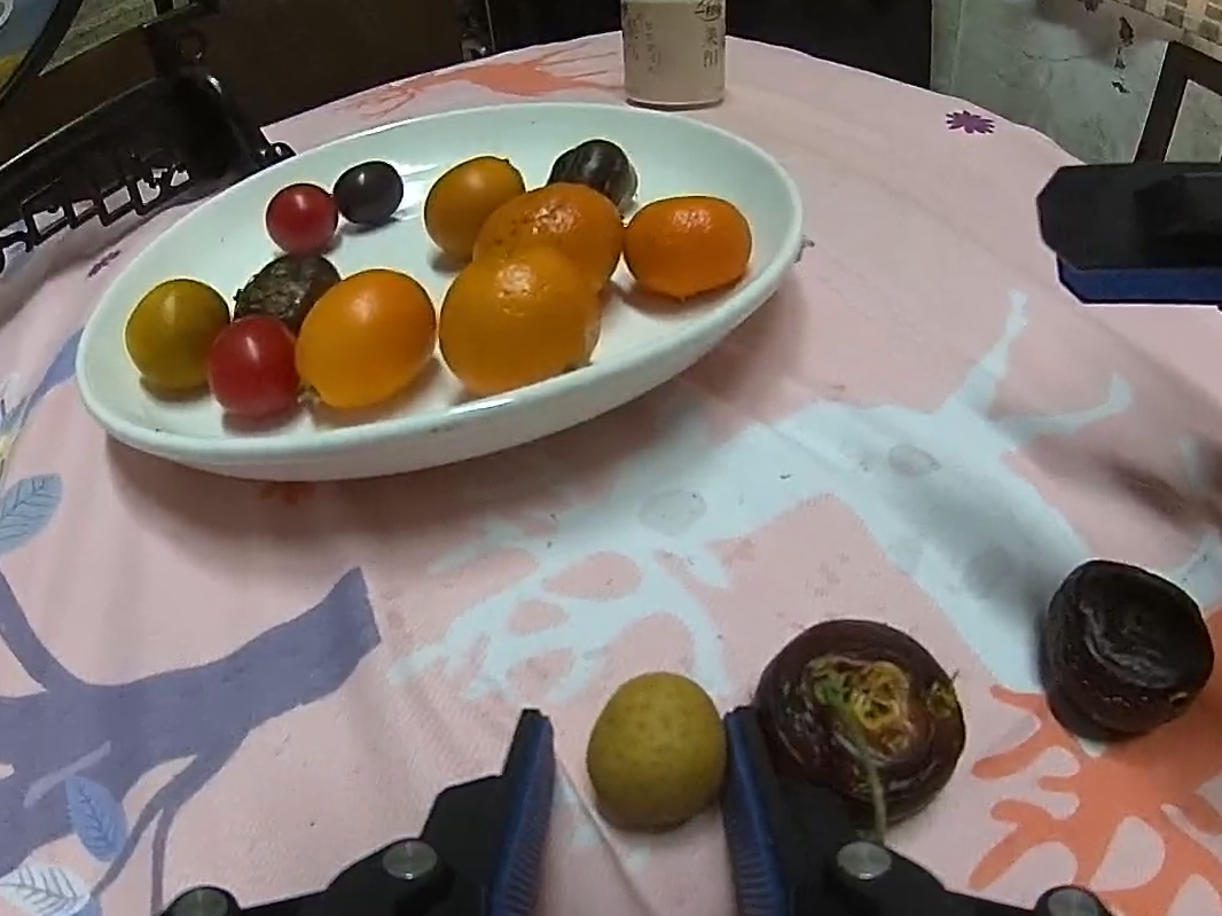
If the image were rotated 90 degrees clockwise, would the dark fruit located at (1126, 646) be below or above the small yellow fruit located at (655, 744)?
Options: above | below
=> below
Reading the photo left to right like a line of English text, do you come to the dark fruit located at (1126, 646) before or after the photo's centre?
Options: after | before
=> after
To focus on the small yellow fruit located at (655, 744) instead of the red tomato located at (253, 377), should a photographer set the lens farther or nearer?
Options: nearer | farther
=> nearer
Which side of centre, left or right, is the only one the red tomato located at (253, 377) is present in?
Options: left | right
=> left
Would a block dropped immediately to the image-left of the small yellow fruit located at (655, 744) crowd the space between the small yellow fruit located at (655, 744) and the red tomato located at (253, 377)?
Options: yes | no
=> yes
